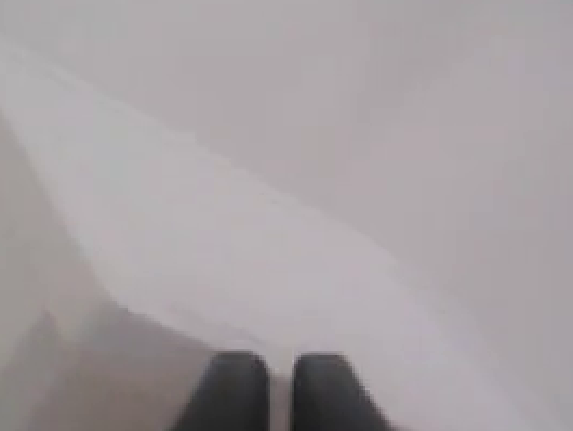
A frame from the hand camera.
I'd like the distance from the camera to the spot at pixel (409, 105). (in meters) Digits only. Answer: 0.790
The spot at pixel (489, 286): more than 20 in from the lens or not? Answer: yep
